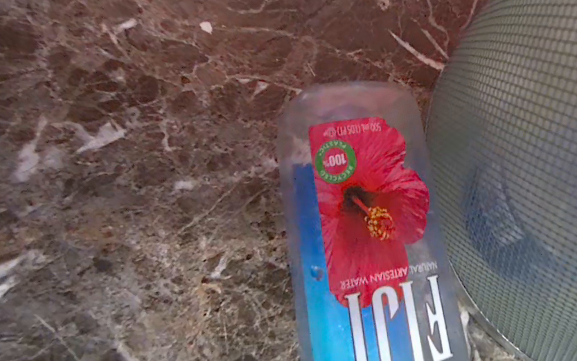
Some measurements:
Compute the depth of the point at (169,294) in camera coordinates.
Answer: 23.4 centimeters.
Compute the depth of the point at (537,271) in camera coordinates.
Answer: 16.4 centimeters.
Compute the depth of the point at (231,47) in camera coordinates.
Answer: 26.5 centimeters.
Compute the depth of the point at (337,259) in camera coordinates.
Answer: 18.0 centimeters.
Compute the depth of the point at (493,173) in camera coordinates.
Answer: 17.3 centimeters.
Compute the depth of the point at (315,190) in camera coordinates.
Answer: 18.8 centimeters.
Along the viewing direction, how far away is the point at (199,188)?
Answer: 24.6 centimeters.
